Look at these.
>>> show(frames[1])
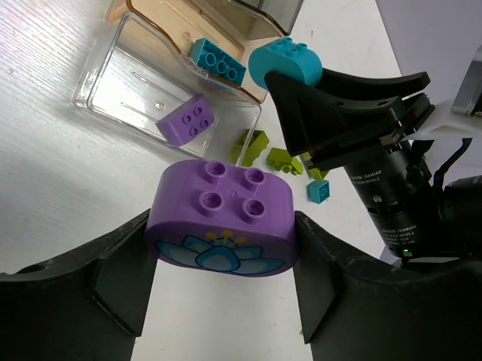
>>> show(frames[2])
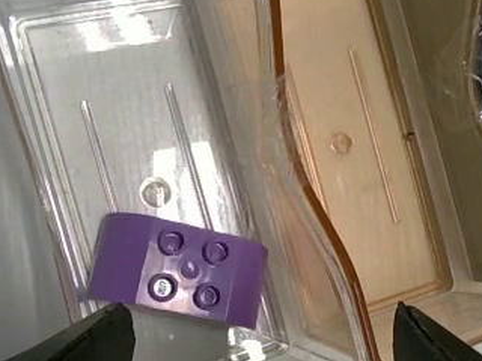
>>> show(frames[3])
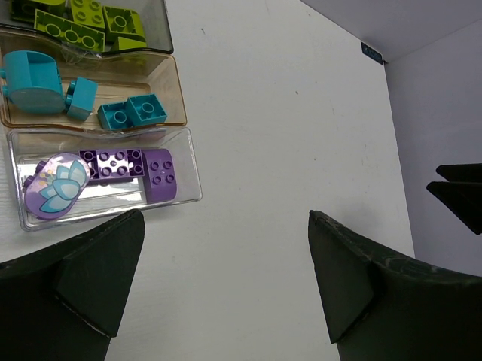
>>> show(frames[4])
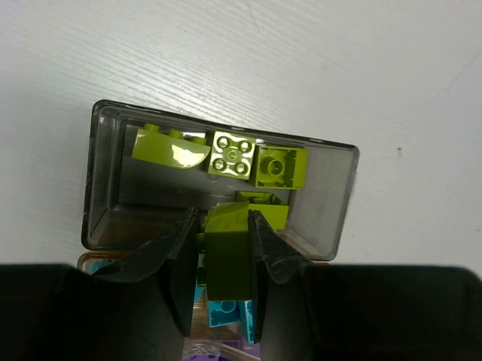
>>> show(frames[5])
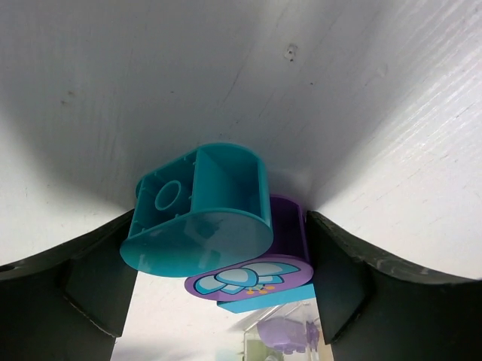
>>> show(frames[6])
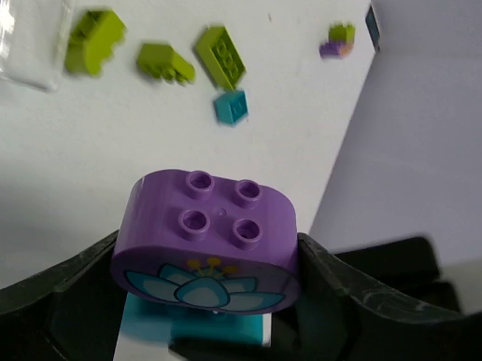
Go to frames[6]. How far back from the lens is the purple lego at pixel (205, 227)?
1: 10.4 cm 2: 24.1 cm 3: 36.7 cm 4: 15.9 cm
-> 1
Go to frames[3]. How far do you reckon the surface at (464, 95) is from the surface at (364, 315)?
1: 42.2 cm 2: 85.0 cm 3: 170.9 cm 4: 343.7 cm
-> 2
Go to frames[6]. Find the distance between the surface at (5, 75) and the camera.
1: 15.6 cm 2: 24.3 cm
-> 2
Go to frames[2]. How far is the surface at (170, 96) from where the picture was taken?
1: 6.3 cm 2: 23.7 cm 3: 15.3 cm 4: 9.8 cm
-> 2
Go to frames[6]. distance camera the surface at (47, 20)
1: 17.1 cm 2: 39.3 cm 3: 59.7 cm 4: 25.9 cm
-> 4
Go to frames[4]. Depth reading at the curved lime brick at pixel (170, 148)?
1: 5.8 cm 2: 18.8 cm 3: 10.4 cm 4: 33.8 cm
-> 2
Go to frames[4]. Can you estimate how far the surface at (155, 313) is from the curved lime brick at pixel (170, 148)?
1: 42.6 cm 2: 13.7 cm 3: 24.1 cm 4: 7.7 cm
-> 2
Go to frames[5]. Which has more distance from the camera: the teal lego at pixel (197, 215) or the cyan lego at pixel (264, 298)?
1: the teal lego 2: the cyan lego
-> 2
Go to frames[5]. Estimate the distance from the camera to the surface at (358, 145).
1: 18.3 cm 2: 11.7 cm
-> 2
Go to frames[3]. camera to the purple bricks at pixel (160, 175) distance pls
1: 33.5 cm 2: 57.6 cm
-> 1
